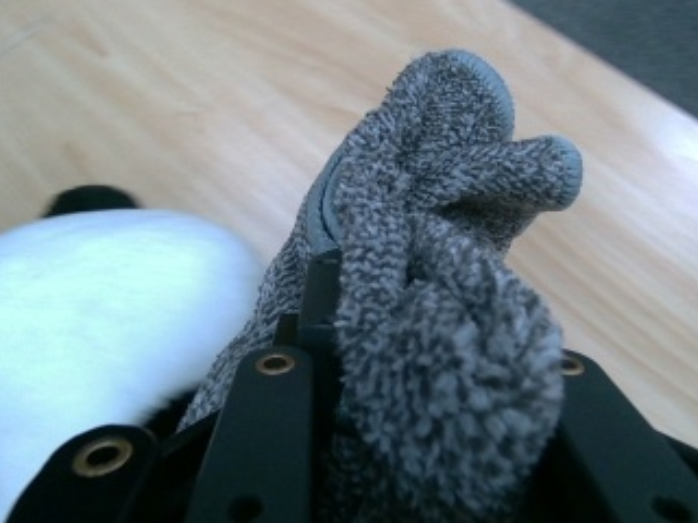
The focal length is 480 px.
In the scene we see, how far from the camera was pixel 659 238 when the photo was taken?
23.5cm

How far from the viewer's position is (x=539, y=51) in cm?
27.7

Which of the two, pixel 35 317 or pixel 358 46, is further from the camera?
pixel 358 46

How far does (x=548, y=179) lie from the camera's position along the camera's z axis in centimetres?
10.0

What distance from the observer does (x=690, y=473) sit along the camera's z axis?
5.3cm

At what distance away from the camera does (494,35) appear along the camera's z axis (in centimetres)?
28.2

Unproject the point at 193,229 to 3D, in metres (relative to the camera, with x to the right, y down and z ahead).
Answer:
(-0.047, -0.009, 0.142)

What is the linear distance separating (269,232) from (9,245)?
0.119 meters

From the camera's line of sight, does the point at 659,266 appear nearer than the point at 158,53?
Yes

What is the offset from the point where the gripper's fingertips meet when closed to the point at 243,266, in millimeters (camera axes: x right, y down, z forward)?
(-40, -5, 23)

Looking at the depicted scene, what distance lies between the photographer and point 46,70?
27.9cm

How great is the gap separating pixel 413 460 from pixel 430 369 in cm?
1.2

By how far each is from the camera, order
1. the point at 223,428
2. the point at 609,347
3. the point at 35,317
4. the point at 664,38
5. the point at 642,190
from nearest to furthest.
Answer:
the point at 223,428, the point at 35,317, the point at 609,347, the point at 642,190, the point at 664,38

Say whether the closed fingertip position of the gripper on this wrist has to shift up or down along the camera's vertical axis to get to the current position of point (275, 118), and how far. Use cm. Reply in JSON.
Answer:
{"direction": "up", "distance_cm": 8.6}

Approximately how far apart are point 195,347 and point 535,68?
253mm

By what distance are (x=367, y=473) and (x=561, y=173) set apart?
0.236ft

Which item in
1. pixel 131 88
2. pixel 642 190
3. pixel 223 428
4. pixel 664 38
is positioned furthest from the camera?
pixel 664 38

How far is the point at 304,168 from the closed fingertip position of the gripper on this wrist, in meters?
0.154

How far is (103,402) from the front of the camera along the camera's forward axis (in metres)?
0.102

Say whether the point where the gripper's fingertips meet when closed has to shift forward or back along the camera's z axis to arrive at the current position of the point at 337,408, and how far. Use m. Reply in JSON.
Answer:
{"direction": "back", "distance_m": 0.038}

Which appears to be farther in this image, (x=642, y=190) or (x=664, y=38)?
(x=664, y=38)

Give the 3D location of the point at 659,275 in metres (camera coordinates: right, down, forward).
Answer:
(0.151, 0.007, 0.228)

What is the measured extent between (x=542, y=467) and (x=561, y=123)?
0.240 m

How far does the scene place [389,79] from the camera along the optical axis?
272 millimetres

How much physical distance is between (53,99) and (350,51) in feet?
0.569

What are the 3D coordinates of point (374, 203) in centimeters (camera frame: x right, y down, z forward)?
(0.5, -1.1, 9.3)

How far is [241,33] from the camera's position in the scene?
0.936 feet
